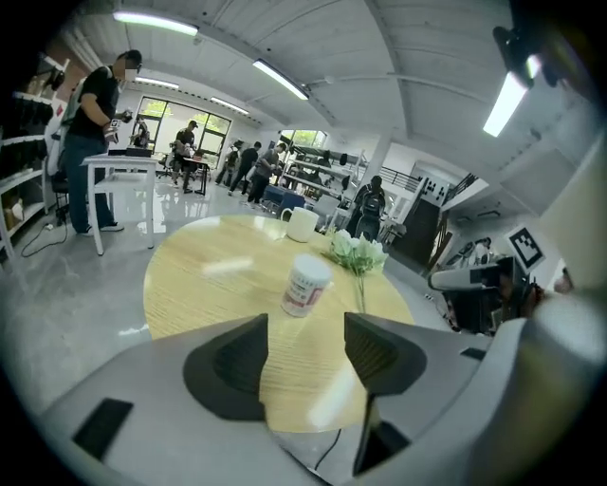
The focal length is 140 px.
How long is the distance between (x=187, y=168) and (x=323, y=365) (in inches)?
157.65

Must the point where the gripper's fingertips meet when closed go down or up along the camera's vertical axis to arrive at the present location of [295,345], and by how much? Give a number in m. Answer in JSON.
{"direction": "down", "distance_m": 0.066}

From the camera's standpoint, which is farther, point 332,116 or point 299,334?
point 332,116

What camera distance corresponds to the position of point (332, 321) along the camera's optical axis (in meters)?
0.202

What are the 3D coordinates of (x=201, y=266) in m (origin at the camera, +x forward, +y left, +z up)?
(0.200, 0.163, -0.035)

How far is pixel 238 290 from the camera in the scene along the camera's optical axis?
191 mm

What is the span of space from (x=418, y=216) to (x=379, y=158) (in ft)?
12.973

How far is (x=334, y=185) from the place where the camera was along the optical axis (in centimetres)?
306.2

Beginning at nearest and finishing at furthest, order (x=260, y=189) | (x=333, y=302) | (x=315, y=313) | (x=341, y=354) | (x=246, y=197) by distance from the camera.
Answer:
(x=341, y=354)
(x=315, y=313)
(x=333, y=302)
(x=260, y=189)
(x=246, y=197)

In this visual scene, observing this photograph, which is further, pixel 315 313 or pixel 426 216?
pixel 426 216

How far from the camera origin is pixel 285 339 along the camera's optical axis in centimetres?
15.1

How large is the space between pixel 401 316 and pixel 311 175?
341.2 centimetres

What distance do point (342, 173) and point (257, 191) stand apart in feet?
6.829

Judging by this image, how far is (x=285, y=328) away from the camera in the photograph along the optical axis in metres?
0.165

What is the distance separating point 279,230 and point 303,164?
135.41 inches

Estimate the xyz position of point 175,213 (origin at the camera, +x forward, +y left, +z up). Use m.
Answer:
(1.720, 1.934, 0.478)

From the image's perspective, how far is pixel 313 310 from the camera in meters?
0.209

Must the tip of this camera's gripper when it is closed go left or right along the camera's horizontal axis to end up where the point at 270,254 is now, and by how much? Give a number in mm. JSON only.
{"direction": "left", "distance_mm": 81}

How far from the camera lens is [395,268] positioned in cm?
275.1

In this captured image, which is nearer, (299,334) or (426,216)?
(299,334)

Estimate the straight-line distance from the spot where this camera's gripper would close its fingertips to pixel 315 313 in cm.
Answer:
10.9

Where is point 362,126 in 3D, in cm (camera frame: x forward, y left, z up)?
(266.3, -138.7, 277.4)

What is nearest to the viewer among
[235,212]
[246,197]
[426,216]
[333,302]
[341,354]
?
[341,354]

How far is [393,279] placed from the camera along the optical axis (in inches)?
99.78

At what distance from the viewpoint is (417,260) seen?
4.160 meters

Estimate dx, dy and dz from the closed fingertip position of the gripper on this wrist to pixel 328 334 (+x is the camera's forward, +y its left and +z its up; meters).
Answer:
(0.067, -0.026, -0.071)

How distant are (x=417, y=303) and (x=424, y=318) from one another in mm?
408
